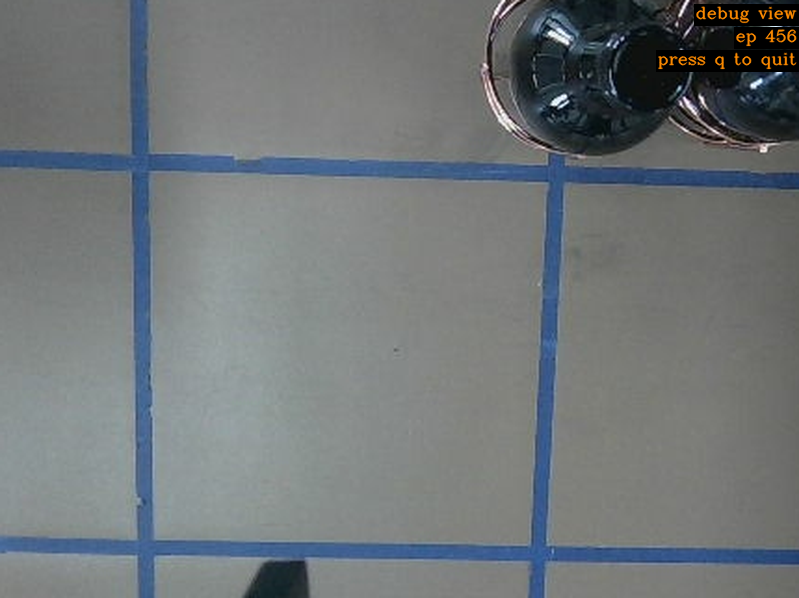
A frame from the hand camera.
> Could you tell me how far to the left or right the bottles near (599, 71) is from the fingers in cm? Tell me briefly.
1.8 cm to the right or so.
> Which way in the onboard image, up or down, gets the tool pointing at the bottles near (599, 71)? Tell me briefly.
It's up.
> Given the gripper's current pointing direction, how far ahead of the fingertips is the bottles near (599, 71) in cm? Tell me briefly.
Estimated 11.6 cm.
